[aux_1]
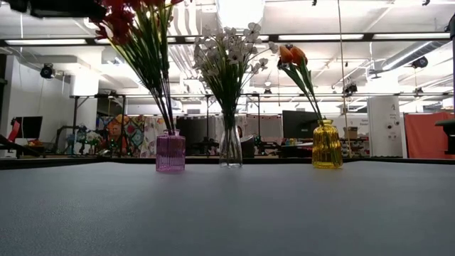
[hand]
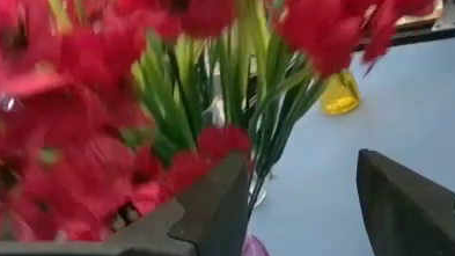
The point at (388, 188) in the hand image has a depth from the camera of 8.0 centimeters.
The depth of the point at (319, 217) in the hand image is 41.3 centimeters.
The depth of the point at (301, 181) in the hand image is 48.0 centimeters.
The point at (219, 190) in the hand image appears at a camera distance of 8.0 centimeters.
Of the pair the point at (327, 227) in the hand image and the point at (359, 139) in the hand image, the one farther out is the point at (359, 139) in the hand image.
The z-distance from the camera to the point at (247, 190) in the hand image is 9.8 centimeters.
